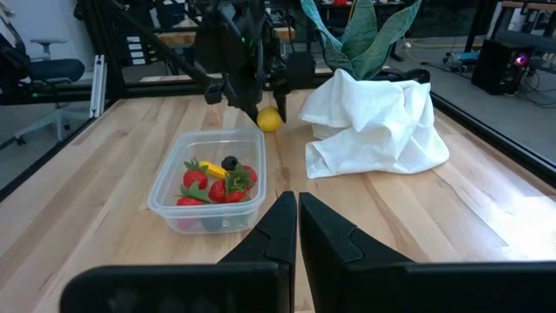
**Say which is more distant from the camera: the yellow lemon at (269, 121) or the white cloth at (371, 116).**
the yellow lemon

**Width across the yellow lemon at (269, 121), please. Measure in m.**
0.042 m, roughly.

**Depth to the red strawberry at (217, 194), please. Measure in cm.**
32.2 cm from the camera.

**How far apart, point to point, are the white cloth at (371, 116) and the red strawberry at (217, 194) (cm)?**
Roughly 23.3 cm.

